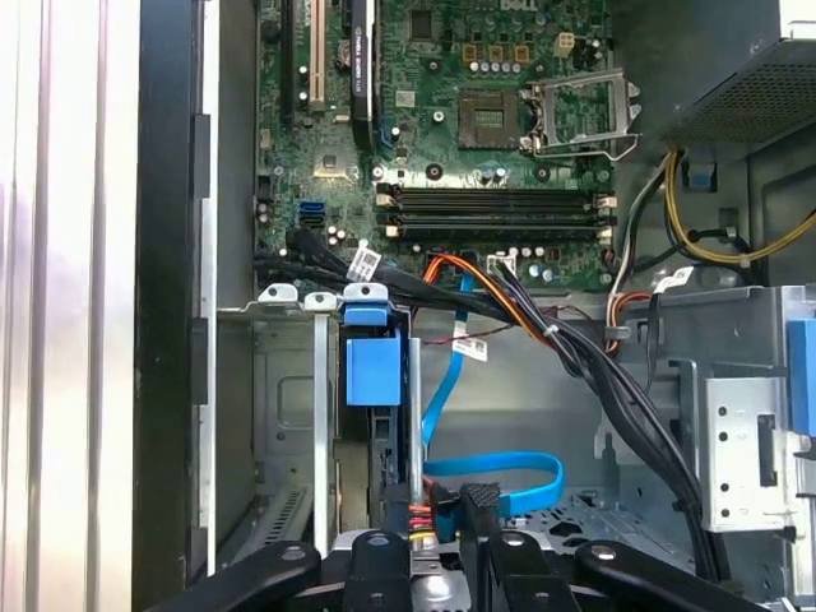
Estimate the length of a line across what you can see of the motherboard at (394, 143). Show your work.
Actual span ≈ 24.4 cm
Endpoints: (259, 142), (623, 147)
Apparent span = √((623 − 259)² + (147 − 142)²) = 364 px
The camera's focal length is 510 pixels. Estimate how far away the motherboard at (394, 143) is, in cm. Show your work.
Depth = focal length × actual span / apparent span = 510 × 24.4 / 364 = 34.2 cm
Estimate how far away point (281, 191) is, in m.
0.34
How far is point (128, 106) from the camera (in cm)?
35.5
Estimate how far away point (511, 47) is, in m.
0.35
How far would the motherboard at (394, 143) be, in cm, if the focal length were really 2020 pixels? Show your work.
Depth = focal length × actual span / apparent span = 2020 × 24.4 / 364 = 135.4 cm
